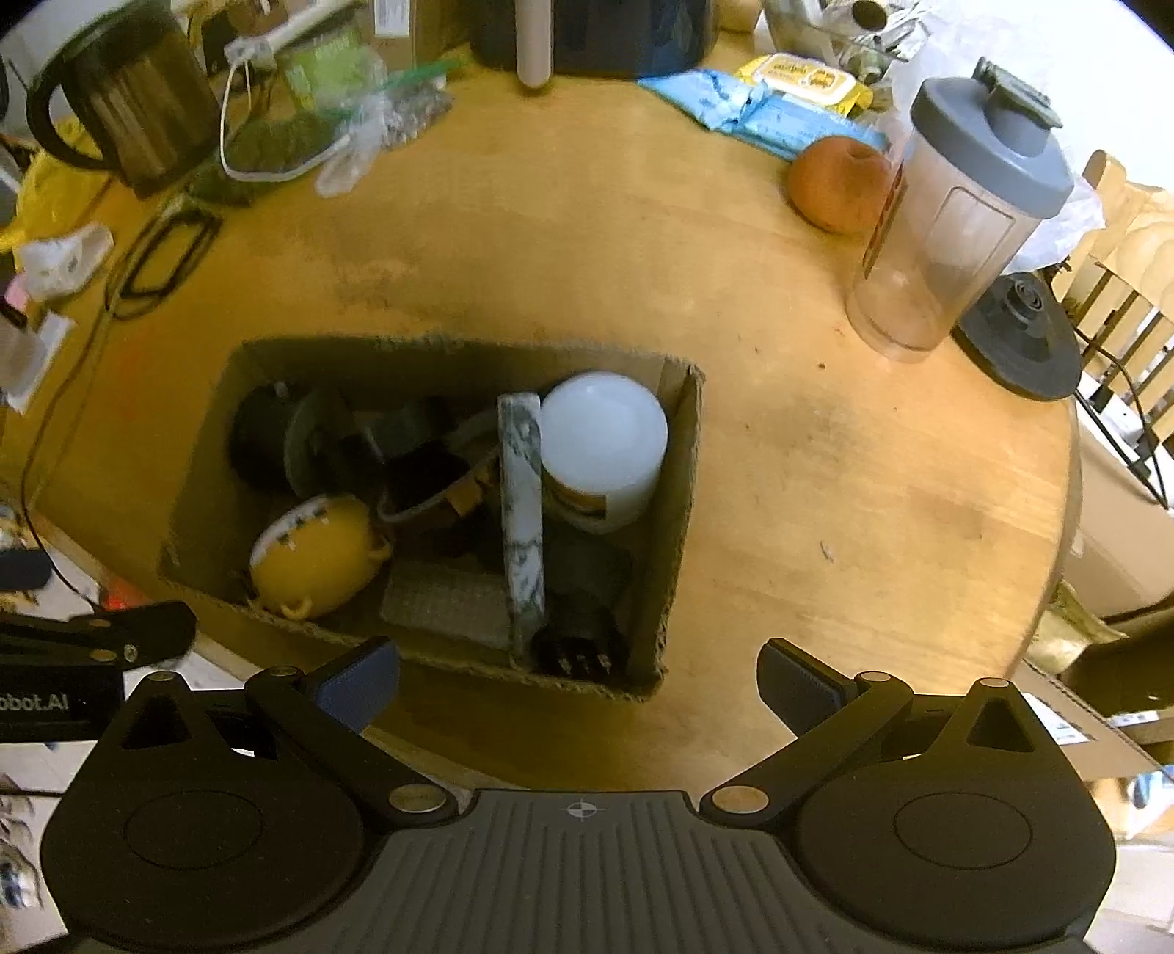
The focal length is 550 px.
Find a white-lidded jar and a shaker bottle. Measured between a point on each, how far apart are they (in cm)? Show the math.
White-lidded jar: at (602, 447), depth ≈ 22.1 cm
Shaker bottle: at (961, 219), depth ≈ 19.4 cm
Difference in the image plane ≈ 21.4 cm
Depth difference = 22.1 - 19.4 = 2.7 cm
Distance = √(difference in the image plane² + depth difference²) = √(21.4² + 2.7²) = 21.6 cm
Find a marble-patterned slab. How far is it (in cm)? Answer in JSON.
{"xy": [522, 514], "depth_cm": 22.0}
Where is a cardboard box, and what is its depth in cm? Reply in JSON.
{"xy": [678, 514], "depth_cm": 20.4}
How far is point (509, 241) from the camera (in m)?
0.35
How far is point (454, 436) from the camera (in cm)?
25.0
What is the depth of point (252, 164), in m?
0.37
